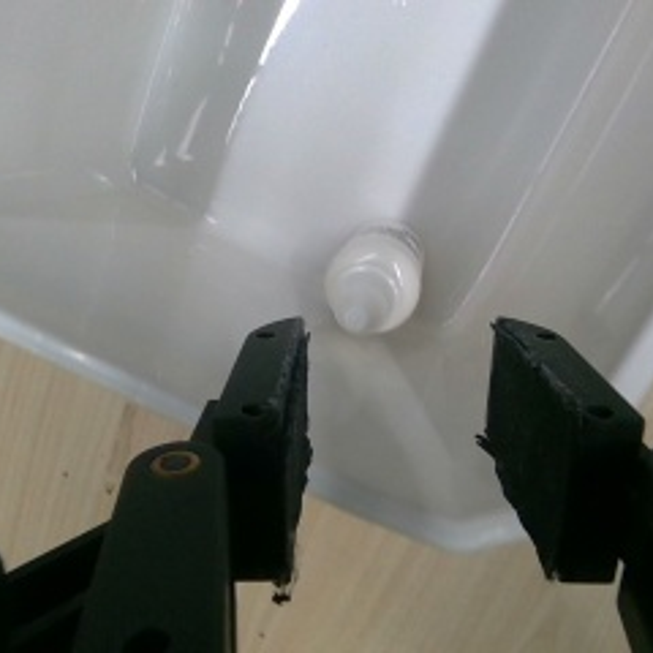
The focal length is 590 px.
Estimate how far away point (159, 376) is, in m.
0.14
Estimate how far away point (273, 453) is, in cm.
7.5
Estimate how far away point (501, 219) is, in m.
0.23
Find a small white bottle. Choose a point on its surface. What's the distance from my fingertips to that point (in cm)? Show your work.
Where the fingertips would meet: pixel (399, 366), depth ≈ 11.4 cm
Small white bottle: pixel (379, 262), depth ≈ 18.4 cm
Forward = object depth − fingertip depth = 18.4 − 11.4 = 7.0 cm
Right of the fingertips ≈ 0.0 cm
Down from the fingertips ≈ -2.8 cm
Total distance = √(forward² + right² + down²) = √(7.0² + 0.0² + (-2.8)²) = 7.5 cm
